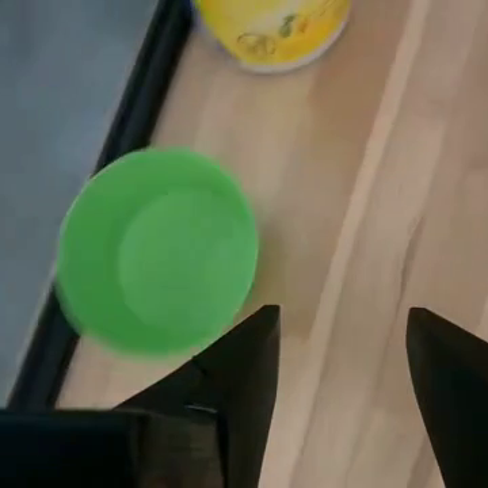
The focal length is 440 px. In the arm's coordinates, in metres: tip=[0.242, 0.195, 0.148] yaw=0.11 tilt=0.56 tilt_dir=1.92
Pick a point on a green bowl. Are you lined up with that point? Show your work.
Green bowl: pixel (157, 248)
Where the gripper would land: (359, 331)
Gap right in the image ≈ -0.128 m
Gap up in the image ≈ 0.053 m
Image right, in the arm's axes = (cos(yaw), sin(yaw)) = (cos(0.11), sin(0.11)) = (0.994, 0.110)
Image up, in the arm's axes = (-sin(yaw), cos(yaw)) = (-0.110, 0.994)
Move = gap right · image right + gap up · image up = -0.128 · (0.994, 0.110) + 0.053 · (-0.110, 0.994) = (-0.133, 0.039) m
Goal = tip + move = (0.242, 0.195) + (-0.133, 0.039) = (0.109, 0.234) m
Distance to move = √((-0.133)² + 0.039²) = 0.139 m
Lined up (within 0.02 m)? 0.139 ≥ 0.02, so no
